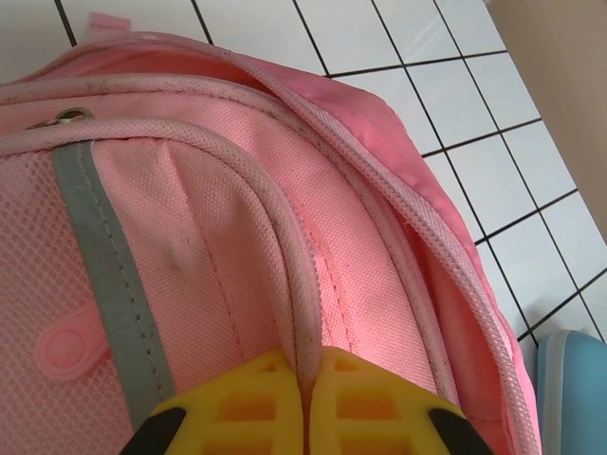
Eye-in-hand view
> If a conveyor moved the grey reflective strip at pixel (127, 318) sideways until it reached the gripper, would it carry the grey reflective strip right or left in the camera image?
right
> Which side border of the image, left or right, has less space between it and the grey reflective strip?
left
